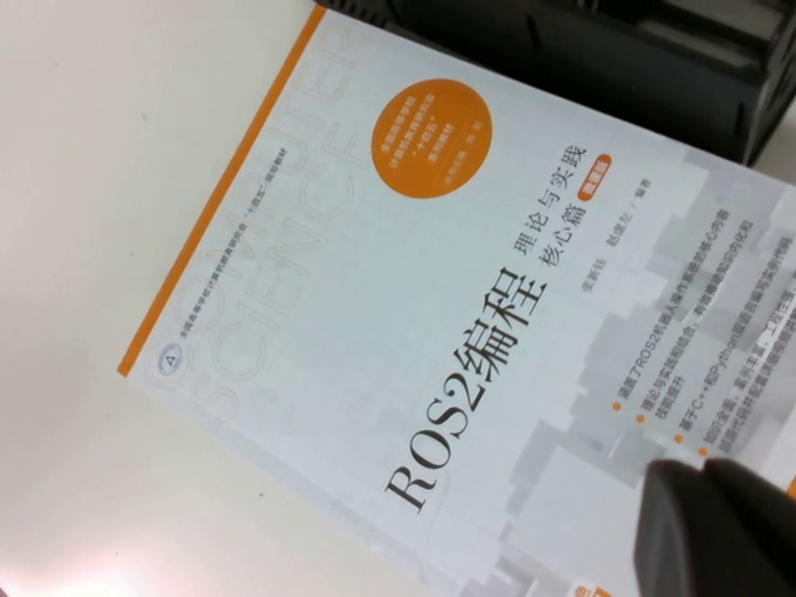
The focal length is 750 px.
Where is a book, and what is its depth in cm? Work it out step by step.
Location: (457, 297)
Endpoints: (402, 565), (577, 106)
Size in pixels = √((577 - 402)² + (565 - 106)²) = 491 px
True size ≈ 20.3 cm
Distance = focal length × true size / size in pixels = 750 × 20.3 / 491 = 31.0 cm
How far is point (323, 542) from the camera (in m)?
0.35
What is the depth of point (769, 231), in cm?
28.1
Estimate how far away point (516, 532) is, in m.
0.29
